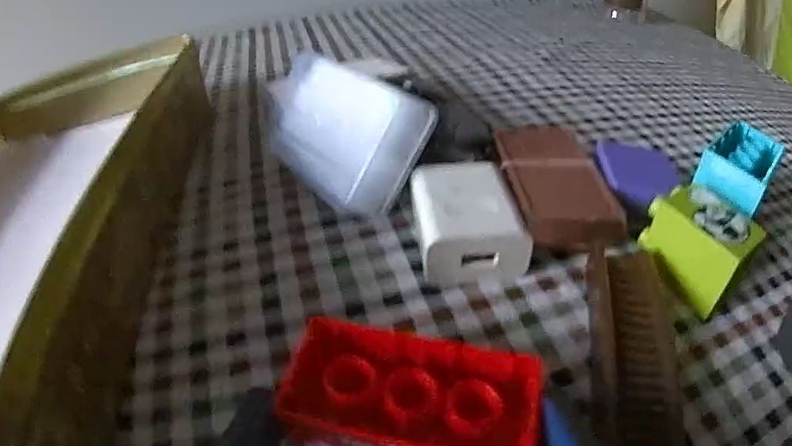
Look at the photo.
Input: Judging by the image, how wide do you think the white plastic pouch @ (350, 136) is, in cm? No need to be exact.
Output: about 5 cm
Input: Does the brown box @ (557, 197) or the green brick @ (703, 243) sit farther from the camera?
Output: the brown box
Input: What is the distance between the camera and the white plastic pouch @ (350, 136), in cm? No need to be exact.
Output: about 17 cm
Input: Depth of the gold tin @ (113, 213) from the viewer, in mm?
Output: about 137 mm
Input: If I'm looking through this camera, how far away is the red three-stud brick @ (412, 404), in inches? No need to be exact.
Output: about 4 in
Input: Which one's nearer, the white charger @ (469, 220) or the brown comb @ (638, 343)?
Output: the brown comb
